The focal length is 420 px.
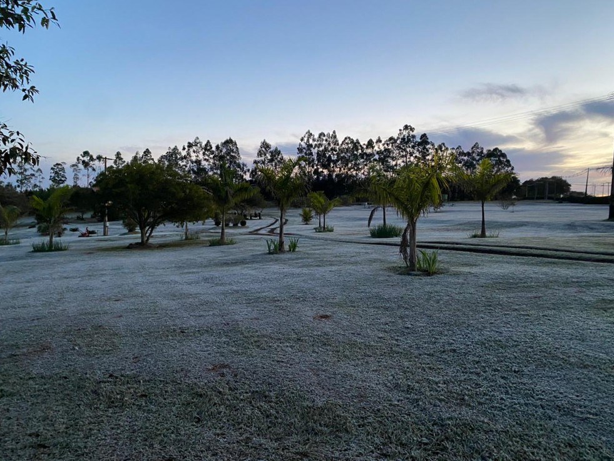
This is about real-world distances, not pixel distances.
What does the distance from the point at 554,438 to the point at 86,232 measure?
38506mm

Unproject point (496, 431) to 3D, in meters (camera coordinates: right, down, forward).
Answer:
(1.36, 1.44, 3.02)

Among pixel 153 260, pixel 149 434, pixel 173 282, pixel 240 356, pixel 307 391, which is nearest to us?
pixel 149 434

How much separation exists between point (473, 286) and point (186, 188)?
16198 mm

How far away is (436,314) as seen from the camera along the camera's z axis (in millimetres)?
5893

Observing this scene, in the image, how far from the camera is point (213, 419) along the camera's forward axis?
3.33 m

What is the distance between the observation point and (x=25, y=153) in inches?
110

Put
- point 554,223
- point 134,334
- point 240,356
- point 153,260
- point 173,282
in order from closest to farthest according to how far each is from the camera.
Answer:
1. point 240,356
2. point 134,334
3. point 173,282
4. point 153,260
5. point 554,223

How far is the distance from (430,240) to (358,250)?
517 cm

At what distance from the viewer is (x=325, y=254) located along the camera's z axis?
13.9 m

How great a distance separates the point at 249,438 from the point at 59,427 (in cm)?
151

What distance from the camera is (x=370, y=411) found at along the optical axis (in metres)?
3.35

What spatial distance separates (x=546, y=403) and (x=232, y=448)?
2475 millimetres

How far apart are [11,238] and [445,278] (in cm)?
3433

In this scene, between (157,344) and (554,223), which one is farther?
(554,223)

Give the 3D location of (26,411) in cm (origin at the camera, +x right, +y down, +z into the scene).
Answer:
(-235, 151, 353)

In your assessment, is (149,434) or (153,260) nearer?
(149,434)

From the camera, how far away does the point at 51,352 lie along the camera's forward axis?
4.89 metres

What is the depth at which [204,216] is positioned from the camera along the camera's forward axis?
21801 mm

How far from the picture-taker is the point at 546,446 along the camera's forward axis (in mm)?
2834

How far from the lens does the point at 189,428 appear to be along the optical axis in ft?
10.5

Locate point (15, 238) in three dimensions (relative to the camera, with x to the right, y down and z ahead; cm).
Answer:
(-2203, 59, 3188)

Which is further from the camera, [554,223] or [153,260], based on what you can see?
[554,223]
